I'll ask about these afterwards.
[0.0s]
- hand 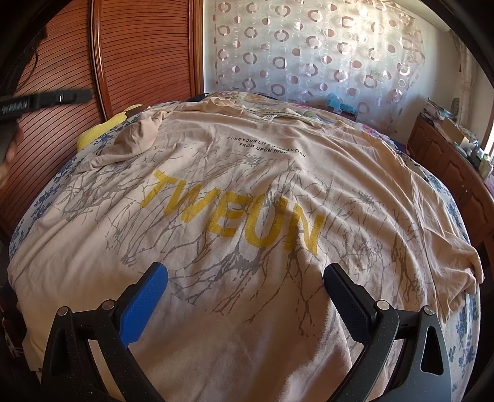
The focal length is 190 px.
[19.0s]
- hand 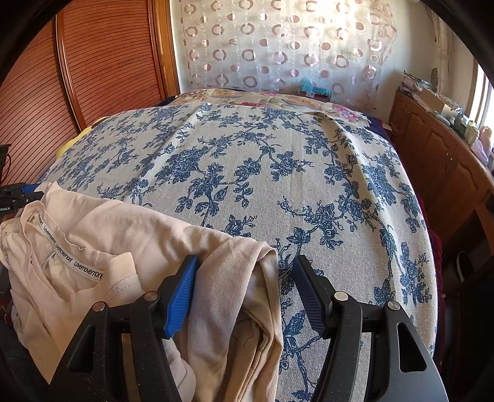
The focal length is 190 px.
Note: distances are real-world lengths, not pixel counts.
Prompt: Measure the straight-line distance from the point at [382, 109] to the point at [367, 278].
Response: 2146 millimetres

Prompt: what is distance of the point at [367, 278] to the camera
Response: 113 millimetres

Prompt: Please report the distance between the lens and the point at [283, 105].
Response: 1020 millimetres

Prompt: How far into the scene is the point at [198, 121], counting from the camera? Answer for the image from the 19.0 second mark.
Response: 272 millimetres

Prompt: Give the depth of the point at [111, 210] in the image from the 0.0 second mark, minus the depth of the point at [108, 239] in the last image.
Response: 57 millimetres

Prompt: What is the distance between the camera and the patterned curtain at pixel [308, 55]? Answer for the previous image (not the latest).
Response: 1316 millimetres

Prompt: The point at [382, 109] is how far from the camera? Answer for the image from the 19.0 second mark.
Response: 1415 millimetres

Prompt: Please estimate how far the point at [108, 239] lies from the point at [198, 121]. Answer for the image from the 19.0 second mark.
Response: 222 millimetres

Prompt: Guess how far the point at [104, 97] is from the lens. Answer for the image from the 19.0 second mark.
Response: 671 millimetres

